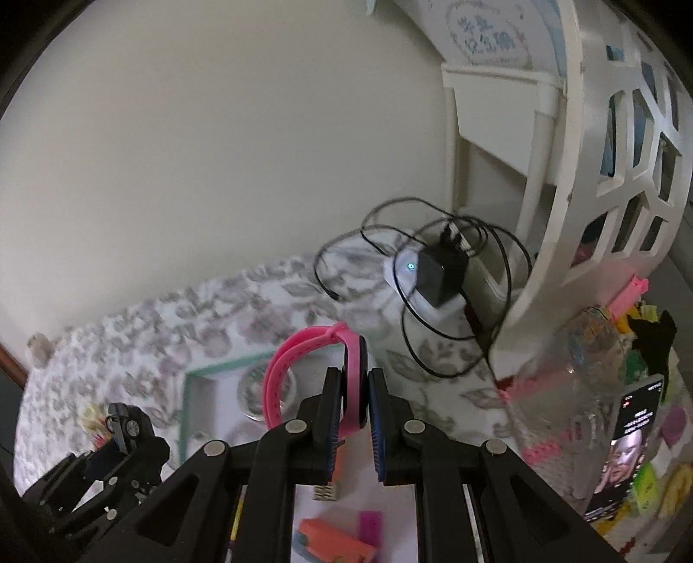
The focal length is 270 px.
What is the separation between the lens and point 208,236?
0.416 meters

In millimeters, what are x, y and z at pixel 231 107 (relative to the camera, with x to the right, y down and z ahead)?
(-172, -284, 276)

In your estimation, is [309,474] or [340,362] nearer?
[309,474]

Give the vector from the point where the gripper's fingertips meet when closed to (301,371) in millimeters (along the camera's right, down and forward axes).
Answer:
(-57, 39, 163)

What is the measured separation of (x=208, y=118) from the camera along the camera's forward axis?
278 millimetres

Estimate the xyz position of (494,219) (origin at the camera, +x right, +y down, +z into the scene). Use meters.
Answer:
(0.302, -0.180, 0.482)

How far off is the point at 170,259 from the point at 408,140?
47.6cm

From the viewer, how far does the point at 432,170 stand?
0.402 metres

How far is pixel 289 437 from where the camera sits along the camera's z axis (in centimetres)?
7.1

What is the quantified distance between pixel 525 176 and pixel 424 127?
0.206m

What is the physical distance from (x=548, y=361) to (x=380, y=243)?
29.9 centimetres

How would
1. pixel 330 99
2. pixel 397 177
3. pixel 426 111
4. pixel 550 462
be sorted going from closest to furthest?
pixel 550 462 < pixel 330 99 < pixel 426 111 < pixel 397 177

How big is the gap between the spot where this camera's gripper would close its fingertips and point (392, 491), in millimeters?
154

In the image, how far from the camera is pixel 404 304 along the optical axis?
33.6 centimetres

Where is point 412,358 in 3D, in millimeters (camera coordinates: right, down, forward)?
(68, 60, 289)

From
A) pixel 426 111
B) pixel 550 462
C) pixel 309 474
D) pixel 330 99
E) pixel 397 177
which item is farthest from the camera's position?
pixel 397 177

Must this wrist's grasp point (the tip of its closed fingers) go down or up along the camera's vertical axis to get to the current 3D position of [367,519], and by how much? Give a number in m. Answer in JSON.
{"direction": "down", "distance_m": 0.151}

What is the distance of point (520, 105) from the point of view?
0.544 feet

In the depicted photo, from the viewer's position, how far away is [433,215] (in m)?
0.467

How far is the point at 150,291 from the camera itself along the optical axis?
17.95 inches

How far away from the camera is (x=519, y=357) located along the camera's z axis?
256 millimetres

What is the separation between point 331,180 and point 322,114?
0.112m

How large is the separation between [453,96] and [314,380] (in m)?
0.427

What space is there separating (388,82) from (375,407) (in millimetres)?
411

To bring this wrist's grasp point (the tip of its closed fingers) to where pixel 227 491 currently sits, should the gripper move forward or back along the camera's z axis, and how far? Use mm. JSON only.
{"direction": "back", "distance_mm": 75}

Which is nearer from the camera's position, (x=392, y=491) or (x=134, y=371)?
(x=392, y=491)
